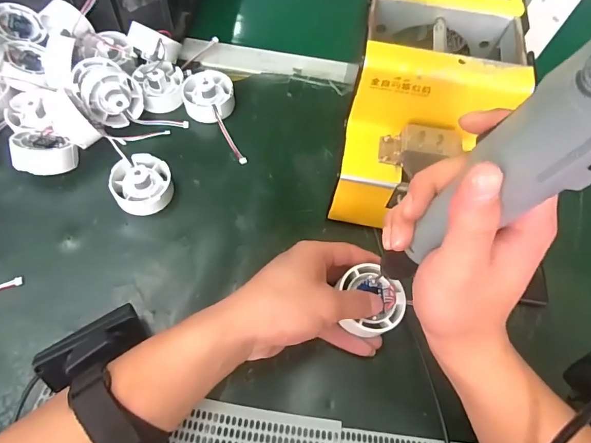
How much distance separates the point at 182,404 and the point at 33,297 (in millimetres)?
174

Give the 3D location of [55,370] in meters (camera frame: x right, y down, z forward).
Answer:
(-0.163, 0.101, 0.276)

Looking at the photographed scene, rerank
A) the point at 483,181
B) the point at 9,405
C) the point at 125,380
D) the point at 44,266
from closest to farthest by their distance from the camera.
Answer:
1. the point at 483,181
2. the point at 125,380
3. the point at 9,405
4. the point at 44,266

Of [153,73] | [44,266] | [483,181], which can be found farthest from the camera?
[153,73]

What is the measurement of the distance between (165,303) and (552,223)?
28.1 cm

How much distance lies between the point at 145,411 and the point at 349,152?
0.235m

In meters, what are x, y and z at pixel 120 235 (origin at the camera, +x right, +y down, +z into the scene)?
(-0.160, 0.013, 0.369)

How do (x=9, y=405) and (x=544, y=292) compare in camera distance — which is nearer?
(x=9, y=405)

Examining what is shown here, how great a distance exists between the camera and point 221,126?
16.91 inches

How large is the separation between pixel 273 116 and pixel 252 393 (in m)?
0.281

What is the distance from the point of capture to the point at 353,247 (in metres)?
0.335

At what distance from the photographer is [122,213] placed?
0.378 metres

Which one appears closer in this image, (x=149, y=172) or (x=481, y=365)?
(x=481, y=365)

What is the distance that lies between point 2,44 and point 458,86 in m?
0.443

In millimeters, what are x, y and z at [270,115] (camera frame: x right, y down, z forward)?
(-27, -117, 446)

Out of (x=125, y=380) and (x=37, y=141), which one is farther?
(x=37, y=141)

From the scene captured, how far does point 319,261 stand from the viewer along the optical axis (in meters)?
0.300

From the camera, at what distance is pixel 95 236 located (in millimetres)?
365

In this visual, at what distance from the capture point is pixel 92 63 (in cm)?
41.4

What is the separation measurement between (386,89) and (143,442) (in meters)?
0.290

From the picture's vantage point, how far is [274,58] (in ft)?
1.607

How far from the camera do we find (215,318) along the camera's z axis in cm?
26.5

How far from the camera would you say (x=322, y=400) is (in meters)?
0.318
